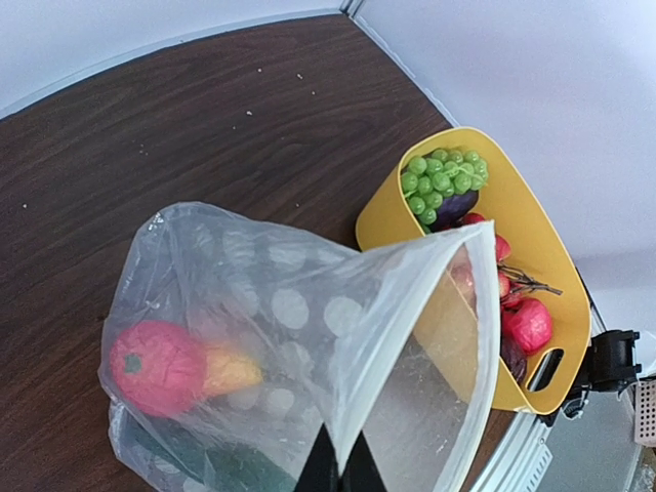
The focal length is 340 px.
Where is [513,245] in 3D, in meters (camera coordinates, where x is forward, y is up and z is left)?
(0.431, 0.015, -0.242)

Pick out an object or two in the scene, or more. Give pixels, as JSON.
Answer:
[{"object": "clear bag", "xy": [306, 328]}]

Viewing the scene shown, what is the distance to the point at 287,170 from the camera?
384 millimetres

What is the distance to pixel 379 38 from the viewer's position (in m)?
0.574

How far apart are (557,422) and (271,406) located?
0.490 meters

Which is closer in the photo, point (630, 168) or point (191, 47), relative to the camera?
point (191, 47)

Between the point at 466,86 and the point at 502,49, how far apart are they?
0.099 metres

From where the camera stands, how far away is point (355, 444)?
0.246ft

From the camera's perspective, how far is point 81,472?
0.201 metres

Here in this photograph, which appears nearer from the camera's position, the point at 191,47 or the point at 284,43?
the point at 191,47

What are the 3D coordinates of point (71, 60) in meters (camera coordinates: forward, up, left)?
(0.294, 0.244, 0.331)

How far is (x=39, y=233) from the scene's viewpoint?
0.247m

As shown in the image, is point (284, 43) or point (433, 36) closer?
point (284, 43)

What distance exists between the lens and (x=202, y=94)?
370mm

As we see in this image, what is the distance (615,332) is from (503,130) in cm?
38.7

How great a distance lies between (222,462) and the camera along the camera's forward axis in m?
0.216

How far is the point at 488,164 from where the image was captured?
0.404 metres

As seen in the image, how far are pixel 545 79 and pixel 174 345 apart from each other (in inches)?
24.18
